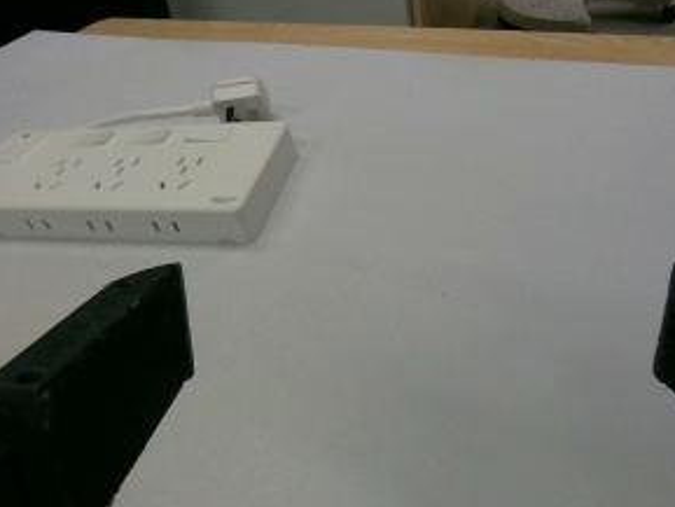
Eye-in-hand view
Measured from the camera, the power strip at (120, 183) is 304 millimeters away.
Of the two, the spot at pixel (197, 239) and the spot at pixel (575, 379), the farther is the spot at pixel (197, 239).
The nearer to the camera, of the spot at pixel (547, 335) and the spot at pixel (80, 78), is the spot at pixel (547, 335).
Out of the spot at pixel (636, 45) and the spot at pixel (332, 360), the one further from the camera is the spot at pixel (636, 45).
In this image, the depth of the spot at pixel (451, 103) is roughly 344 millimeters.
